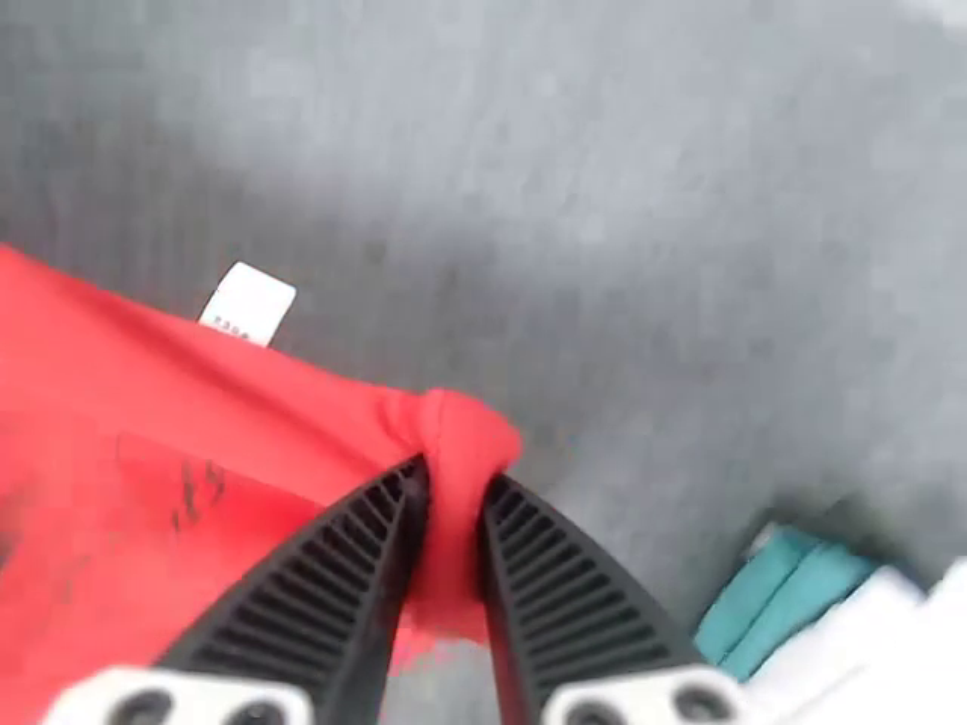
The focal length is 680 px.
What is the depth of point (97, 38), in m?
0.265
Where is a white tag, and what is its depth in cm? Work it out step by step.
Pixel: (250, 307)
Edges: (216, 289), (279, 321)
Apparent size = √((279 - 216)² + (321 - 289)²) = 71 px
Actual size ≈ 2.7 cm
Depth = focal length × actual size / apparent size = 680 × 2.7 / 71 = 25.9 cm
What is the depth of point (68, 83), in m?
0.263
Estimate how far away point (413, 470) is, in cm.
13.4
